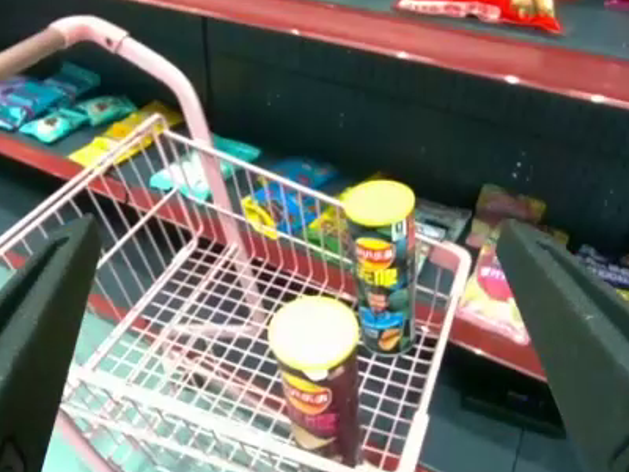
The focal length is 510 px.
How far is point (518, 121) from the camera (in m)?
0.861
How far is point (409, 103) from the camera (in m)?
0.935
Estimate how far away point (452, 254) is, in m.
0.576
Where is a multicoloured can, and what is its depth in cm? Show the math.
Position in the image: (381, 200)
Opposite edges: (354, 267), (413, 266)
Span in pixels = √((413 - 354)² + (267 - 266)²) = 59 px
Actual span ≈ 6.1 cm
Depth = focal length · actual span / span in pixels = 510 · 6.1 / 59 = 52.7 cm
